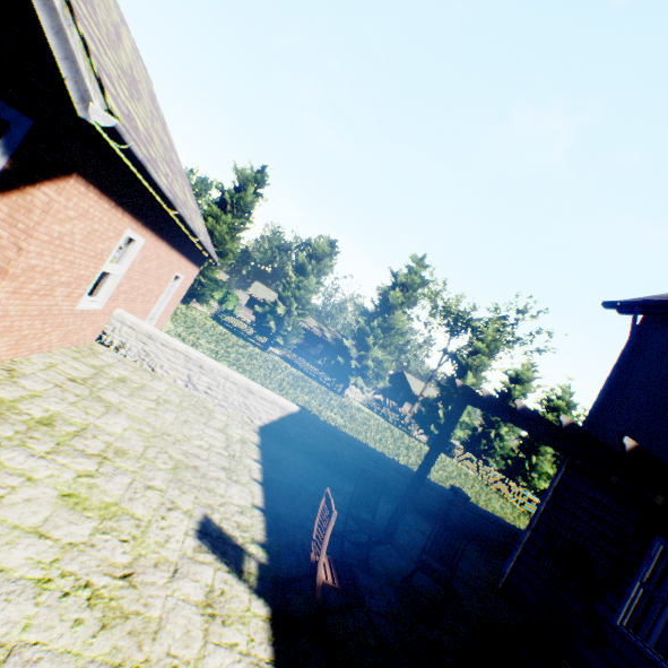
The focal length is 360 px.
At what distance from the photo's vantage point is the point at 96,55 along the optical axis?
3.78 meters

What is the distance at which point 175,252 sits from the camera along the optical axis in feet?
31.3

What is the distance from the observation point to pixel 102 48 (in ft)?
14.3

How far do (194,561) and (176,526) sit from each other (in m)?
0.47

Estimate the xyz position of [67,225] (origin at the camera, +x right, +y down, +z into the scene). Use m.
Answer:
(-3.29, -1.34, 4.49)

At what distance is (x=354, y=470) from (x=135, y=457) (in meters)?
5.97

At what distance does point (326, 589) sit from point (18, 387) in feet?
14.7

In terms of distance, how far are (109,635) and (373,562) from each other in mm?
3987

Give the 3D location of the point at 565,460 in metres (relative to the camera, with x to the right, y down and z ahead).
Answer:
(5.01, 2.74, 7.78)

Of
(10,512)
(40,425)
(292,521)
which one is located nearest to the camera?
(10,512)

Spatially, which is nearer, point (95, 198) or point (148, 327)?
point (95, 198)

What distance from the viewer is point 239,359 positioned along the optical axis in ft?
54.8

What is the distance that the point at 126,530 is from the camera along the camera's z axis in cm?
333

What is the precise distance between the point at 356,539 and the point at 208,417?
3632 millimetres

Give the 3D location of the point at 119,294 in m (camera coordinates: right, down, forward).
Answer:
(-4.43, -0.81, 7.49)

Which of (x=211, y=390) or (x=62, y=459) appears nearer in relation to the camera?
(x=62, y=459)

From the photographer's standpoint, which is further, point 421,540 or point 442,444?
point 421,540

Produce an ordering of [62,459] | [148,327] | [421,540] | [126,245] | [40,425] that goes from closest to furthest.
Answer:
[62,459] → [40,425] → [421,540] → [148,327] → [126,245]

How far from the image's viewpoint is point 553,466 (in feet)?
117

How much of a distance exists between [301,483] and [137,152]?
579cm

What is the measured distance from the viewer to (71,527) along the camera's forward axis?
119 inches

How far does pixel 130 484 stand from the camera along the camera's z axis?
3984 millimetres

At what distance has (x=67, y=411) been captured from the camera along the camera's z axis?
4.62 meters
